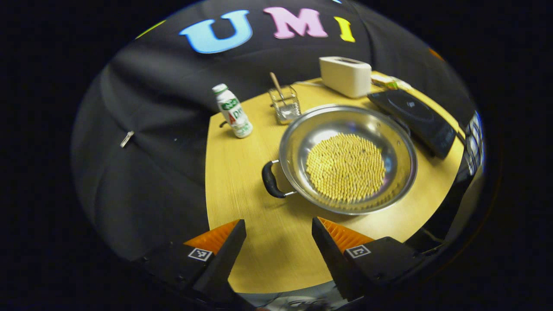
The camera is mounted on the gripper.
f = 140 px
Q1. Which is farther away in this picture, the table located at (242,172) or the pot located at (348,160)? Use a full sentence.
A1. Comparing how far the table located at (242,172) and the pot located at (348,160) are from the camera, the farther is the table.

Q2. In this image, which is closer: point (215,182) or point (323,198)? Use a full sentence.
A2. In the depth comparison of point (215,182) and point (323,198), the closer one is point (323,198).

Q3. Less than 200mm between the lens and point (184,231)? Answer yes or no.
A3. no

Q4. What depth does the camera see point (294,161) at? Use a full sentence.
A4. The scene depth at point (294,161) is 271mm.

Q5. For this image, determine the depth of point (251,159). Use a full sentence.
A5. The camera sees point (251,159) at a depth of 365mm.

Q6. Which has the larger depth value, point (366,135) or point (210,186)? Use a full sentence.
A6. Seen from the camera, of point (366,135) and point (210,186) the further one is point (210,186).

